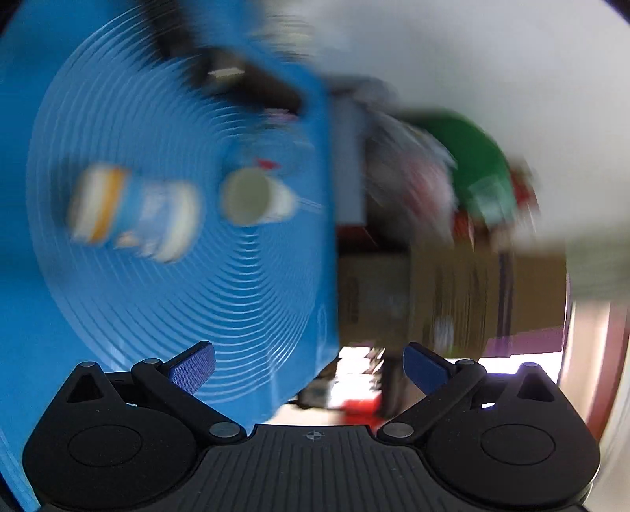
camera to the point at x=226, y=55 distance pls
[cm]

Roughly 23.2cm.

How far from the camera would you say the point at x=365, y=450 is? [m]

0.051m, roughly.

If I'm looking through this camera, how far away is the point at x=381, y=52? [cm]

I'd say 50.9cm.

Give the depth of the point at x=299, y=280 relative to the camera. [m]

Estimated at 0.533m.

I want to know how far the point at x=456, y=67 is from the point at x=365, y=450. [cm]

Estimated: 79.1cm.

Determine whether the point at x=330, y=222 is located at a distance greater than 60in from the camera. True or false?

false

